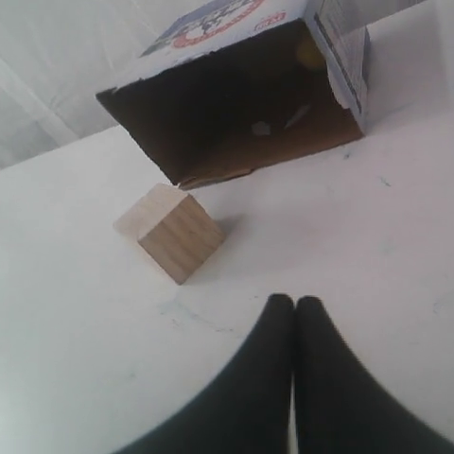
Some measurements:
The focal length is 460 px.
The cube closer than 20 centimeters to the fingertips?
no
